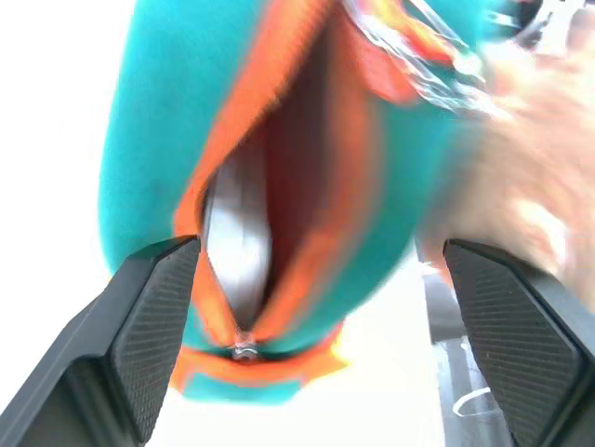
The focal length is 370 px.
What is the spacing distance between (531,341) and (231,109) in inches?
3.01

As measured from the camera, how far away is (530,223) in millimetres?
84

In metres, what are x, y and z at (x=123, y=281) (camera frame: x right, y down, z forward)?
(-0.033, 0.011, 0.070)

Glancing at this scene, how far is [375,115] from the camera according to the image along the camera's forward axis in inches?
3.29

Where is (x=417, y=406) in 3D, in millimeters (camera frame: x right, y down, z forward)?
(81, 123, 245)

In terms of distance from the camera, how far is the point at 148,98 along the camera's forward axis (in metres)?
0.078

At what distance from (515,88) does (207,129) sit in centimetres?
7.7

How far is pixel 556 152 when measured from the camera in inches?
3.41

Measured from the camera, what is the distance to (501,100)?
91 millimetres

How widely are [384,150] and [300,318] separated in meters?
0.063

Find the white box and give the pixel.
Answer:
(237, 237)

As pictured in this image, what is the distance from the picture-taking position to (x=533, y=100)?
0.296 ft

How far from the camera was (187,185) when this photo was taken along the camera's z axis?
9.2 centimetres

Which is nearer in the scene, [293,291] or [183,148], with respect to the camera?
[183,148]

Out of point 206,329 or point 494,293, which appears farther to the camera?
point 206,329

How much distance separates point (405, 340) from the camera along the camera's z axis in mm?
267

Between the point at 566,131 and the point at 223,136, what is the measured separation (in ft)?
0.270
